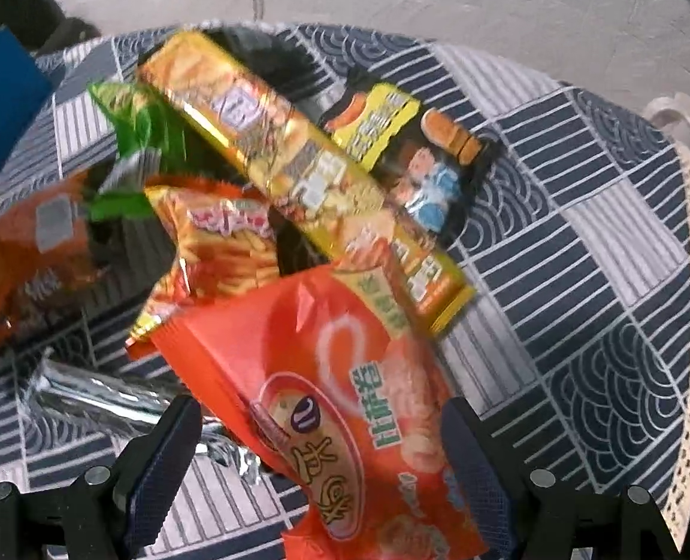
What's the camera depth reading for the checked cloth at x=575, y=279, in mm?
183 mm
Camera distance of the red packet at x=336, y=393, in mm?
133 mm
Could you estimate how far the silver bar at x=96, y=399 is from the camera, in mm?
148 mm
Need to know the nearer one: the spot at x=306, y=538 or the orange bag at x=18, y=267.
the spot at x=306, y=538
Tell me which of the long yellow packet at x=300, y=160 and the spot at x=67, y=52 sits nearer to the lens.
the long yellow packet at x=300, y=160
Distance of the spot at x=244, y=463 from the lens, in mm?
155 mm
